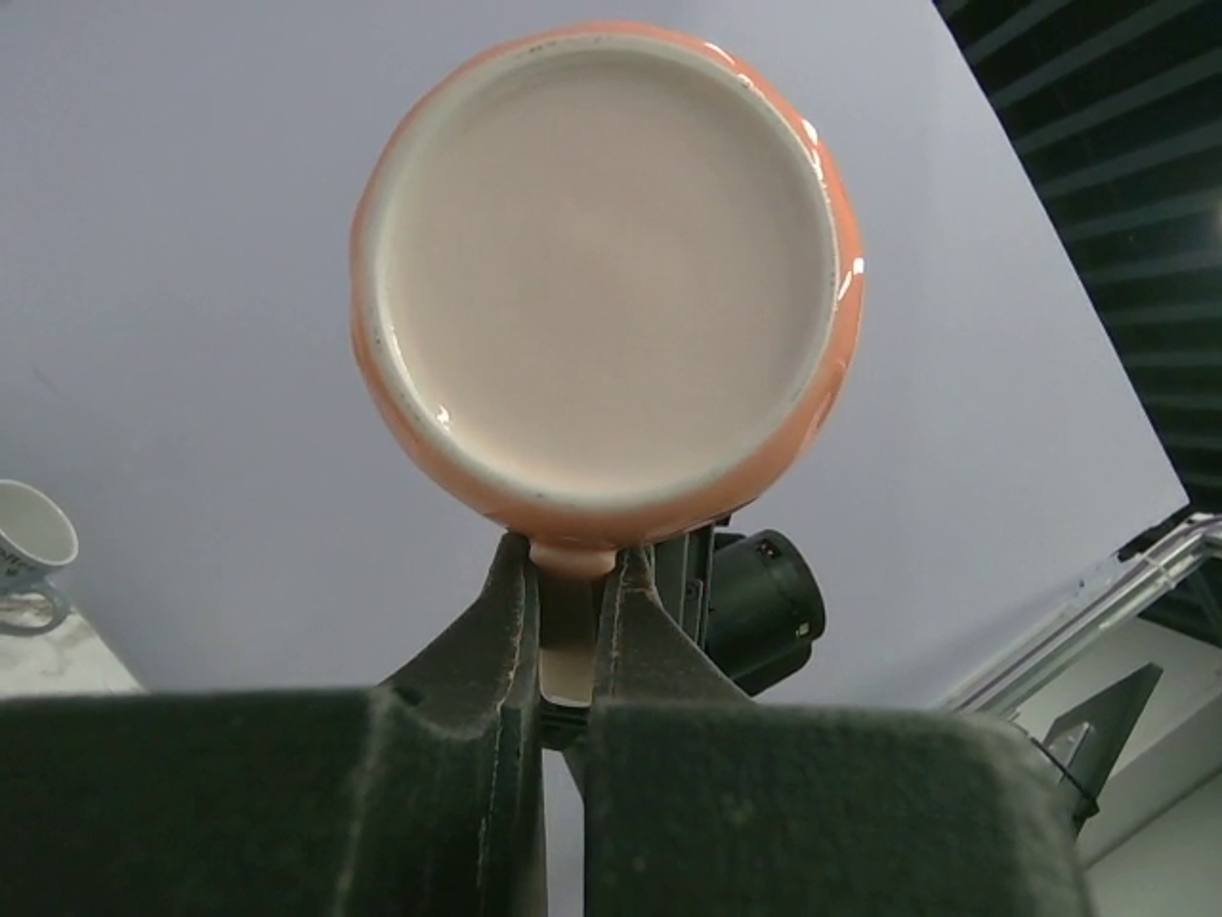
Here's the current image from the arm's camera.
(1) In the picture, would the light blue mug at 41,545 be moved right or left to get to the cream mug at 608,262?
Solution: right
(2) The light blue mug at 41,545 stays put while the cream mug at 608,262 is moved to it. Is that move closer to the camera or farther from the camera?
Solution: farther
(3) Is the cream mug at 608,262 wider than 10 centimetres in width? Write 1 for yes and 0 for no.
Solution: 0
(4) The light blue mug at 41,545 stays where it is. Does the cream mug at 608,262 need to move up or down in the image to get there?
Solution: down
